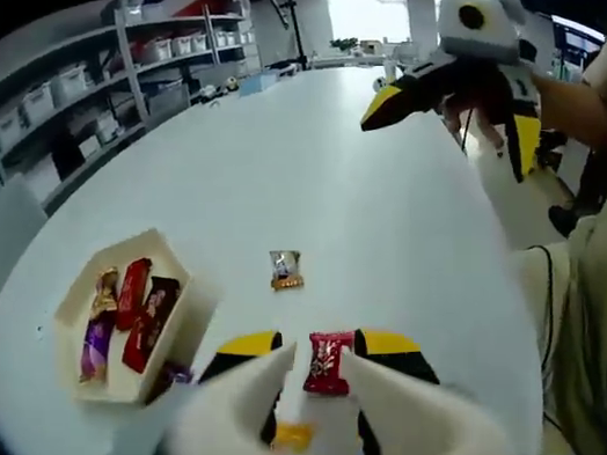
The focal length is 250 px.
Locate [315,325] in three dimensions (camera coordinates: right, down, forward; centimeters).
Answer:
(0.9, 7.3, 17.2)

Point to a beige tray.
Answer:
[75, 298]

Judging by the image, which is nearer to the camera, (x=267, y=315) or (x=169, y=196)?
(x=267, y=315)

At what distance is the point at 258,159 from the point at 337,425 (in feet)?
1.28

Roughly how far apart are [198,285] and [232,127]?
1.690 ft

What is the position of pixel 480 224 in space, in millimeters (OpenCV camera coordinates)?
(188, -3, 211)

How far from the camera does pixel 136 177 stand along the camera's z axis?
499 millimetres

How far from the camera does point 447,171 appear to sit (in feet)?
0.95

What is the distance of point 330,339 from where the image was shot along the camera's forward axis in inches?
6.00

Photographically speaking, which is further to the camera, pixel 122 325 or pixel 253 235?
pixel 253 235

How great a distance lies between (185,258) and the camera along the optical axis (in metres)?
0.25

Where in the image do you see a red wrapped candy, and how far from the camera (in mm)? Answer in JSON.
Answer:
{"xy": [329, 361], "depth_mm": 140}

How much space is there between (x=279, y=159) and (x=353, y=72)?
1.14 m

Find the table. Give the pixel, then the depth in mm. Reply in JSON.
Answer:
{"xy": [321, 175], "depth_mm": 328}

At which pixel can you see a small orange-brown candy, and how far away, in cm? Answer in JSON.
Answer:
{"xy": [285, 270], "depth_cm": 20.7}

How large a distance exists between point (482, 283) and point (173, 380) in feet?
0.86

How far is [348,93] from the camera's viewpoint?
0.72 m

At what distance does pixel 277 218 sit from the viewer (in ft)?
0.90

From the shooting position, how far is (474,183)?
10.36 inches

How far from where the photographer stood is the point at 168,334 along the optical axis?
0.515 feet

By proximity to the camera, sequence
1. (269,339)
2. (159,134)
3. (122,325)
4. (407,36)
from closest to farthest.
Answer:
1. (269,339)
2. (122,325)
3. (159,134)
4. (407,36)
